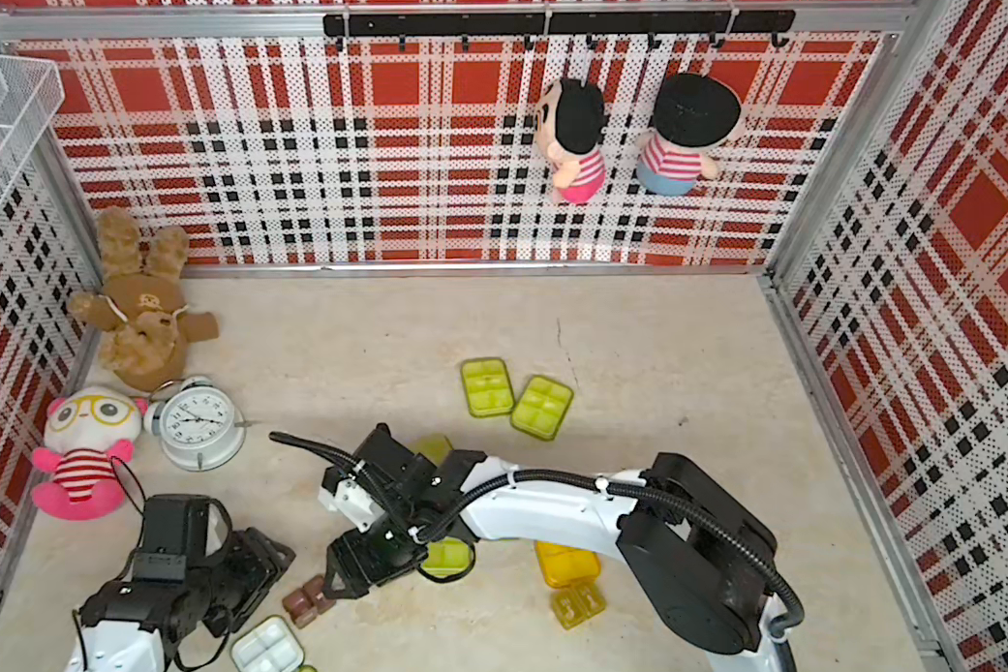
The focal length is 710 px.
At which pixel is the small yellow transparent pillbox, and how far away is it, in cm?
(572, 608), 85.0 cm
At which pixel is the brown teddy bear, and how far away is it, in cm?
(142, 313), 105.3 cm
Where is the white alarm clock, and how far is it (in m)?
(198, 425), 0.999 m
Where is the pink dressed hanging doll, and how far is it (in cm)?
(570, 126), 96.3 cm
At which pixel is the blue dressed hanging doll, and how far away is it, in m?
(692, 113), 0.939 m
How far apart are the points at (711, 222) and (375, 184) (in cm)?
57.9
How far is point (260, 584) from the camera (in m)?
0.758
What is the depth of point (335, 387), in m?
1.090
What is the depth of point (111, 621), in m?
0.584
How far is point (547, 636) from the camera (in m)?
0.852
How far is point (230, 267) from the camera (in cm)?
130.1
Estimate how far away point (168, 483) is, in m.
1.004
